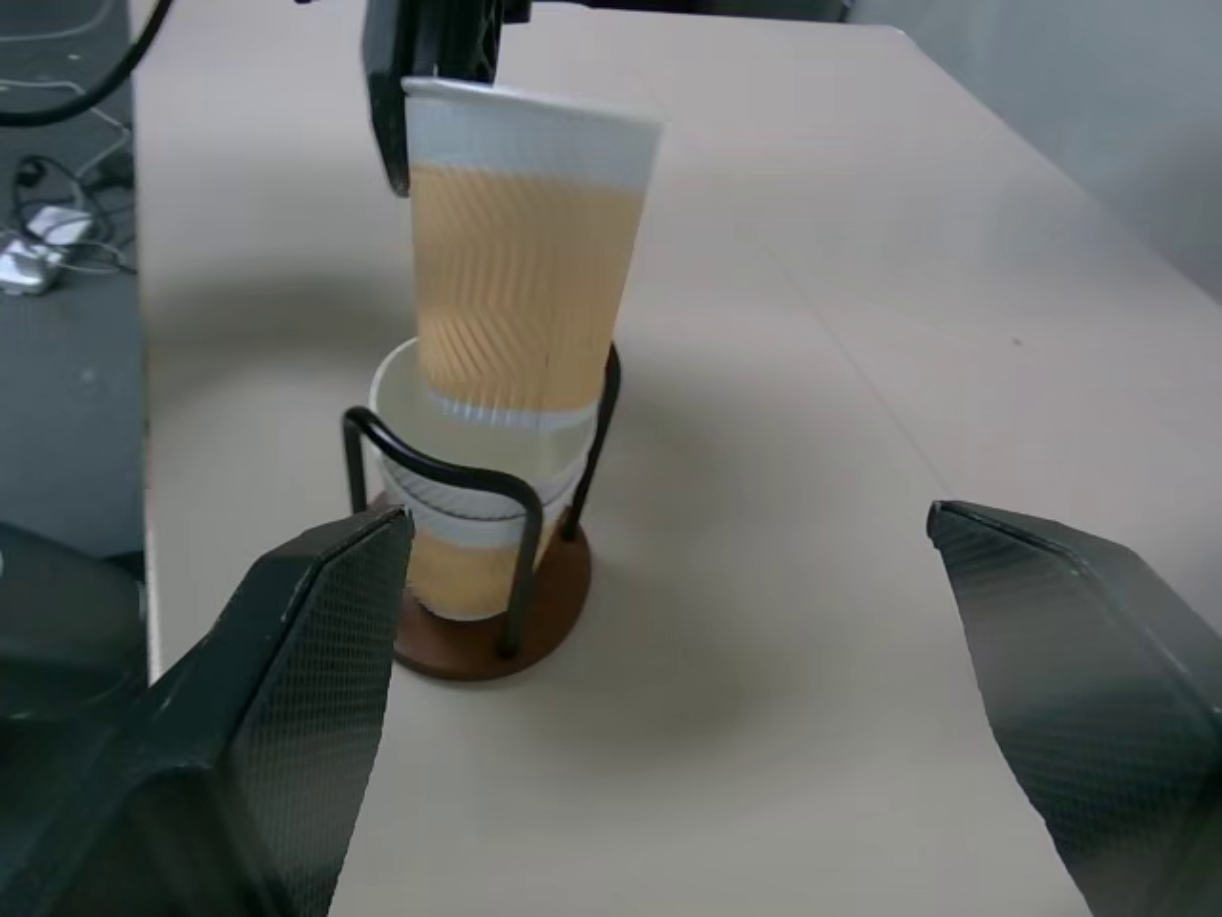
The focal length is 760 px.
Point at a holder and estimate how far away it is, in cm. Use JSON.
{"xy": [440, 648], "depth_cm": 29.0}
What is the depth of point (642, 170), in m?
0.183
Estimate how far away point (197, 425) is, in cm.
34.4
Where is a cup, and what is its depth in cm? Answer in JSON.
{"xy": [527, 182], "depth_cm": 17.4}
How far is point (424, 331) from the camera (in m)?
0.214
